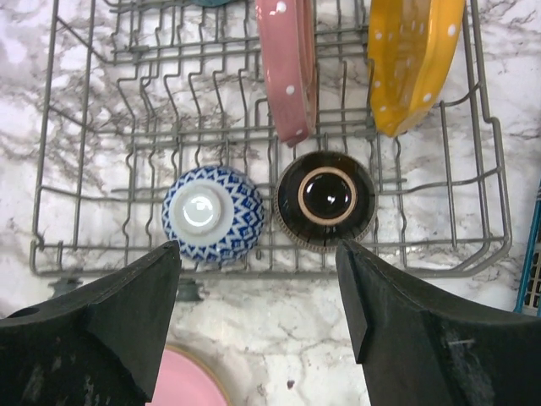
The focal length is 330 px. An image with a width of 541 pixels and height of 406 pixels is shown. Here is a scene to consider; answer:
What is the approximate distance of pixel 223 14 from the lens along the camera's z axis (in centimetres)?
42.7

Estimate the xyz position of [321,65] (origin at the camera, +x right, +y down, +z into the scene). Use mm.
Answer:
(59, -171, 403)

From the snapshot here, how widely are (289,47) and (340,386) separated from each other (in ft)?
1.10

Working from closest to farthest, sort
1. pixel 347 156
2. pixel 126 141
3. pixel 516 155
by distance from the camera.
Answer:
pixel 347 156
pixel 516 155
pixel 126 141

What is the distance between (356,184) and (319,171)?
1.43 inches

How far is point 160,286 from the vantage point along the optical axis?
0.12 metres

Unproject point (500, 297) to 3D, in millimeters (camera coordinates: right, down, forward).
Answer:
(241, 97, 346)

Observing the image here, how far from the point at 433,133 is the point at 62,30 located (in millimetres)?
509

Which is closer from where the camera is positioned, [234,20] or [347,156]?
[347,156]

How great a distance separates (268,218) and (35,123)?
1.135 ft

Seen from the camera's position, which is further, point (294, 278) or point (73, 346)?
point (294, 278)

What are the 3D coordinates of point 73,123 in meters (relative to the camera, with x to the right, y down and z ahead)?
(-0.265, -0.109, 0.436)

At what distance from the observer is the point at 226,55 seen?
41.9 cm

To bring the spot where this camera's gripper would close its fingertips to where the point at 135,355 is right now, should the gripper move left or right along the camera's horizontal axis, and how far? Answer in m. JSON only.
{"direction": "left", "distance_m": 0.037}

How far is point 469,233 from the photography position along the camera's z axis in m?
0.36

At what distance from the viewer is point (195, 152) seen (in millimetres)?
396

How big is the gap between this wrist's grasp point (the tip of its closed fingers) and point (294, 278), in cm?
23.5

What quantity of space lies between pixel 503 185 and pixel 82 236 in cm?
46.0

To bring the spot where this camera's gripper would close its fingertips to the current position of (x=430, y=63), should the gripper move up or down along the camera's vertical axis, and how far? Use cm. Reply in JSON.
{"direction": "up", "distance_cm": 11.6}

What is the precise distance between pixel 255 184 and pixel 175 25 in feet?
0.80

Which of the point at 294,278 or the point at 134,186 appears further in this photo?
the point at 134,186

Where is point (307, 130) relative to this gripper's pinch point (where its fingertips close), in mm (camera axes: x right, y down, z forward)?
(36, -85, 141)

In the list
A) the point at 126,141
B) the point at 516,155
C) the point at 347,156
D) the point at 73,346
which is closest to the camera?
the point at 73,346

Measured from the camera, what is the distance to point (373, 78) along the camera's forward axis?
36.1 cm

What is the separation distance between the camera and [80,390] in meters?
0.07

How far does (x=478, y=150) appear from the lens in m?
0.32

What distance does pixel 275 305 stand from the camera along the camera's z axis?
1.229 feet
